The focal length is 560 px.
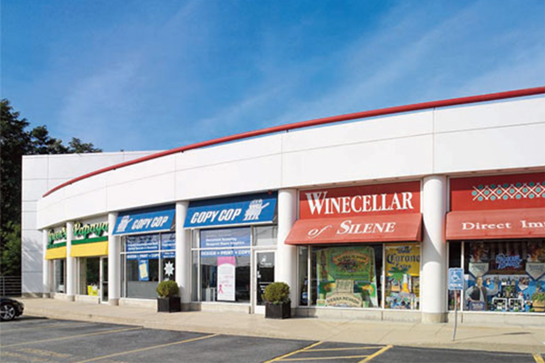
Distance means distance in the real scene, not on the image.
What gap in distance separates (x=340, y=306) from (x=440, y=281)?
3.46 metres

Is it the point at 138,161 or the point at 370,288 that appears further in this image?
the point at 138,161

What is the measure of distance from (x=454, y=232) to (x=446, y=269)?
4.25 feet

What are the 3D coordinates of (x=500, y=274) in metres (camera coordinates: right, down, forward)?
(6.31, 2.59, 15.56)

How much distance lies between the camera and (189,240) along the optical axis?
2205 centimetres

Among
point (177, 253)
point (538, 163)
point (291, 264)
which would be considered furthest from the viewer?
point (177, 253)

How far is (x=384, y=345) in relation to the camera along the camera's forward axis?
1295cm

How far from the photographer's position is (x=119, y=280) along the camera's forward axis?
2564 centimetres

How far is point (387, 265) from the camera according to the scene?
17.1m

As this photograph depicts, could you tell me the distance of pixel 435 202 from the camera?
1614 cm

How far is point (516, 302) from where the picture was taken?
15.3 meters

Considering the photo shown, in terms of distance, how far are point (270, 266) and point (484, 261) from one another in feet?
23.4

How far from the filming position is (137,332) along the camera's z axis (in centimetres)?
1680

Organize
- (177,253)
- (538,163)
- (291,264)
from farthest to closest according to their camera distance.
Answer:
(177,253) → (291,264) → (538,163)

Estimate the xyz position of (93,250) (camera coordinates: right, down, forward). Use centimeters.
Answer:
(-877, 338, 2744)

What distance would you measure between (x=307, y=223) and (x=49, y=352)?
8682 mm

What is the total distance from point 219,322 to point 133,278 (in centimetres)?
870

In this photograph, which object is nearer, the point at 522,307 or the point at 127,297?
the point at 522,307

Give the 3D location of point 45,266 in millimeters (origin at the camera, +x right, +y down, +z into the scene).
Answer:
(-14317, 5408, 35469)

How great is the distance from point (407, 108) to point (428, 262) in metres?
4.56

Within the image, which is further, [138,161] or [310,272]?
[138,161]

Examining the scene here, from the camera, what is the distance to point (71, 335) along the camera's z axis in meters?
16.2

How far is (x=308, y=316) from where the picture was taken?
18344 mm
